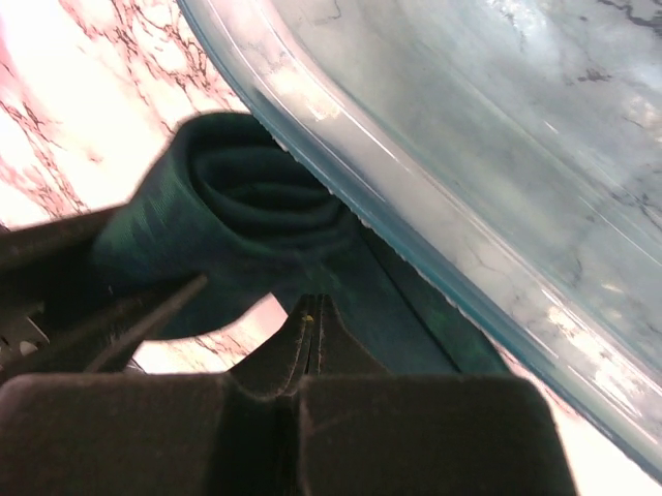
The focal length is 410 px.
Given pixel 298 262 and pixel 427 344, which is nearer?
pixel 298 262

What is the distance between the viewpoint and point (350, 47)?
142 mm

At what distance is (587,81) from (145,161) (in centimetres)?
19.0

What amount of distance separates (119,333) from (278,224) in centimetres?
4.8

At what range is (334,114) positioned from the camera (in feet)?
0.24

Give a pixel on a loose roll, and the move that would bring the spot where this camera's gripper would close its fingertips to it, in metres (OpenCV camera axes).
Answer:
[260, 202], offset (-0.015, -0.033, -0.032)

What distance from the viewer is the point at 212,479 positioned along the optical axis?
0.03 metres

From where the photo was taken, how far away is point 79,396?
3.3 centimetres

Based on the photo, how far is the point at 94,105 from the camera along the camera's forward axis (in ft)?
0.67

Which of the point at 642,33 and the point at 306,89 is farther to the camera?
the point at 642,33

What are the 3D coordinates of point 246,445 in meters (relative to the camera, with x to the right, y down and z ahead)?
(-0.009, 0.021, 0.044)

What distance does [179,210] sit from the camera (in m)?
0.09

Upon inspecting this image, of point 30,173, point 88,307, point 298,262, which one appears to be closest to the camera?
point 88,307

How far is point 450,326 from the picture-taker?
0.525ft

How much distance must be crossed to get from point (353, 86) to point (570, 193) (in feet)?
0.27

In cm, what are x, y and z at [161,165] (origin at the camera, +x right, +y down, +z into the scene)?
(-3.8, -1.9, 9.0)

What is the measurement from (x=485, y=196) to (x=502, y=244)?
0.061 feet

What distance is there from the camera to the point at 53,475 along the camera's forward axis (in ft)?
0.10
